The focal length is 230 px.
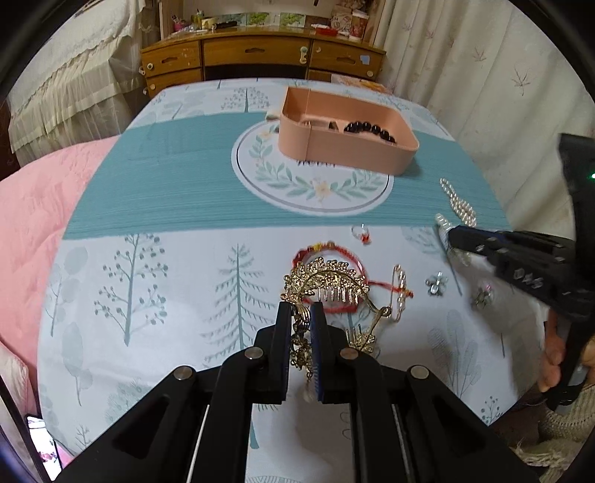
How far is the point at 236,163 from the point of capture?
0.24 m

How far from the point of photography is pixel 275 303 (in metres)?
0.17

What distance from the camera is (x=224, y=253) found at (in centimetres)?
18.8

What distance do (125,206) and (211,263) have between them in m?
0.14

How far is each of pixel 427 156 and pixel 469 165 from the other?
12.4 cm

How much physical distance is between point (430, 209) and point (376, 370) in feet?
0.80

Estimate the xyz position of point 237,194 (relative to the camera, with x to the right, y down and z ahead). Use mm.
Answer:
(-59, -58, 221)

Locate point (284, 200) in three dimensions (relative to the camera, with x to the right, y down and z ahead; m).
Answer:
(-0.011, -0.051, 0.222)

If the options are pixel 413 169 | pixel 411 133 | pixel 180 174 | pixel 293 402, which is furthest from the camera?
pixel 413 169

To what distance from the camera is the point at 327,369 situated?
2.80 inches

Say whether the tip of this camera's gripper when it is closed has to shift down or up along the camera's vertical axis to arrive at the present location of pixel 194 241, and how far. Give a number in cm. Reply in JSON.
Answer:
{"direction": "up", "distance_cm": 4.4}

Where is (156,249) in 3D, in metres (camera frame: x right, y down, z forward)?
(-0.128, -0.002, 0.182)

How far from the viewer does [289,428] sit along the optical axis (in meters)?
0.12

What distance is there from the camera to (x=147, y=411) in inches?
1.72

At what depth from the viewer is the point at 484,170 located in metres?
0.40

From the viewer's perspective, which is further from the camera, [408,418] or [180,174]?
[180,174]

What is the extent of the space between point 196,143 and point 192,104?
151mm

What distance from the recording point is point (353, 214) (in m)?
0.22

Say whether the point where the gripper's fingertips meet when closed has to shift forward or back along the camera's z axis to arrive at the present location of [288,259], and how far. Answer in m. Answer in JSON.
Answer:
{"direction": "forward", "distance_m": 0.061}

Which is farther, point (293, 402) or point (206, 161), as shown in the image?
point (206, 161)

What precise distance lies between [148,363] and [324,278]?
150 millimetres

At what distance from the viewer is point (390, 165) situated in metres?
0.25

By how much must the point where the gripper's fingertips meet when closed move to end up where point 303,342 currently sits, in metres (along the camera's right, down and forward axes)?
(0.004, 0.016, -0.009)

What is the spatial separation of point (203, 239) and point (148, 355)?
111 millimetres

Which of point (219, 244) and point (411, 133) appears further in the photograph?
point (411, 133)

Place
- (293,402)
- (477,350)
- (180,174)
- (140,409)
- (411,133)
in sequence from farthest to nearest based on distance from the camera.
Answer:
(411,133) > (180,174) > (477,350) > (293,402) > (140,409)

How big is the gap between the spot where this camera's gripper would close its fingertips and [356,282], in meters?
0.04
